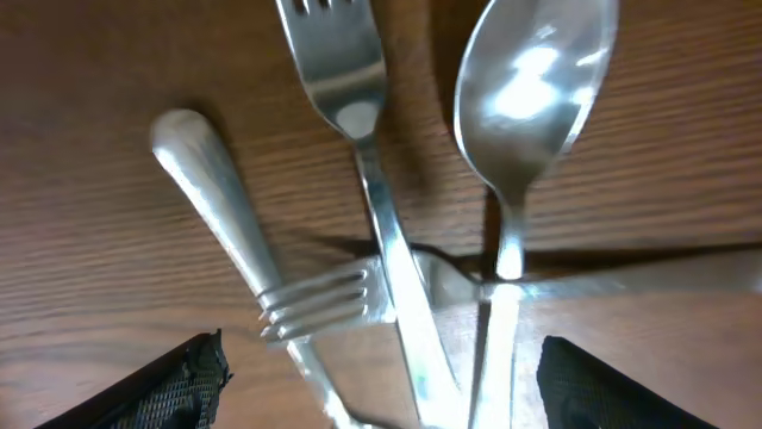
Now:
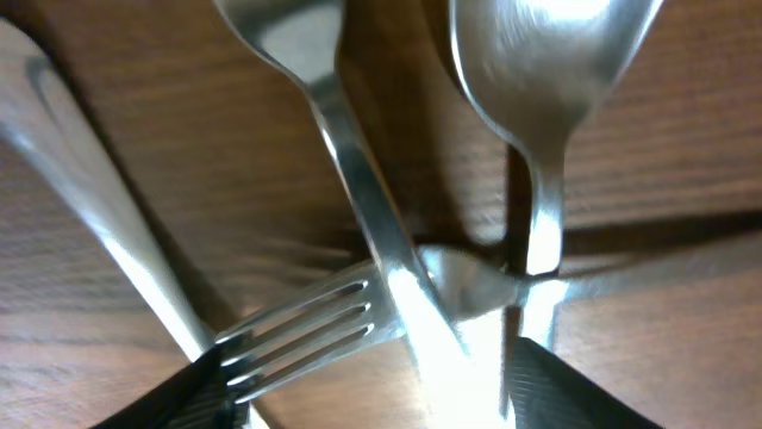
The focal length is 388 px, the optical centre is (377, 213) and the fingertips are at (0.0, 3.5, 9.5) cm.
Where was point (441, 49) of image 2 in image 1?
[449, 127]
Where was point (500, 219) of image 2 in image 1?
[480, 244]
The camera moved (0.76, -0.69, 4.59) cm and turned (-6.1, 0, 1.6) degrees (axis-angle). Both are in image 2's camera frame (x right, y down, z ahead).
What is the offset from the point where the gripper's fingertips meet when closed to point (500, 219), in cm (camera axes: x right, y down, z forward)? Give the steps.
Same point in image 1: (480, 244)
Lens distortion: small
Without the rotation = (480, 244) rotated by (6.1, 0, -1.6) degrees = (480, 200)
Disparity in x = 480 − 500 = -20 px
Pixels from centre = 480 − 377 = 103 px
Depth = (focal length × move right − pixels from centre × move ahead) ÷ disparity = (388 × 0.76 − 103 × 4.59) ÷ (-20) = (294.88 − 472.77) ÷ (-20) = -177.89 ÷ (-20) = 8.9 cm
Right of the camera = (x − centre x) × depth ÷ focal length = (500 − 377) × 8.9 ÷ 388 = 2.8 cm
Down from the camera = (y − centre y) × depth ÷ focal length = (219 − 213) × 8.9 ÷ 388 = 0.1 cm
Offset = (right, down, depth) − fingertips = (2.8, 0.1, 8.9) − (0.0, 3.5, 9.5) = (2.8, -3.4, -0.6) cm
Would closing now pinch that exact spot? no
